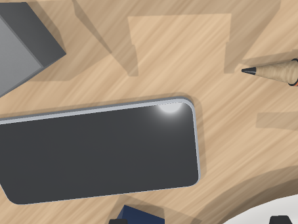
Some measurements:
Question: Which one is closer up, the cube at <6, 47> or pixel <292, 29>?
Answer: the cube at <6, 47>

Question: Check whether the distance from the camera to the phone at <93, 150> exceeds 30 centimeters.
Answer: no

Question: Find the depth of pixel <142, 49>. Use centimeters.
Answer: 16.6 centimeters

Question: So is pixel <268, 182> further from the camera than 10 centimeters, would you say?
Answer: yes

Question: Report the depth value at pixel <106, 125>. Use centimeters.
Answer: 18.1 centimeters

